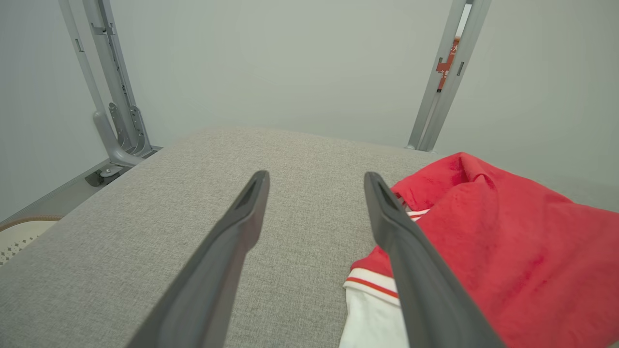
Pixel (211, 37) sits 68.0 centimeters from the camera.
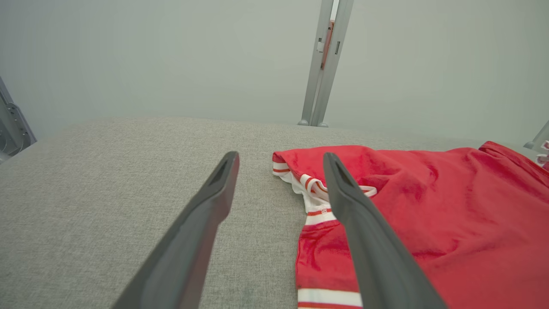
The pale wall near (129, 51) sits 58.9 centimeters from the camera.
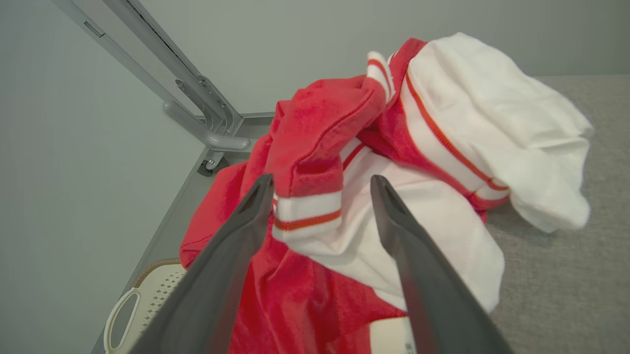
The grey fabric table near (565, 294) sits 9.8 centimeters from the camera.
